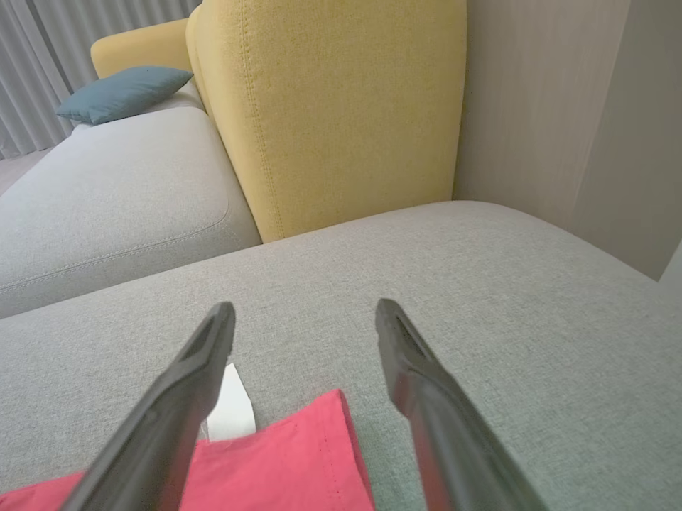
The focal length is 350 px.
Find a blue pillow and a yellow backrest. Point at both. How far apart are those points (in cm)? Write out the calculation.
Blue pillow: at (115, 98), depth ≈ 134.1 cm
Yellow backrest: at (329, 77), depth ≈ 39.4 cm
Difference across the image ≈ 89.9 cm
Depth difference = 134.1 - 39.4 = 94.7 cm
Total distance = √(difference across the image² + depth difference²) = √(89.9² + 94.7²) = 130.6 cm
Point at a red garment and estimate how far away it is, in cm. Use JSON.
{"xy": [291, 467], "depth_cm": 17.0}
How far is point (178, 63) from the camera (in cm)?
225.4
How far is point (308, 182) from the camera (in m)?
0.46
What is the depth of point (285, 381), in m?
0.22
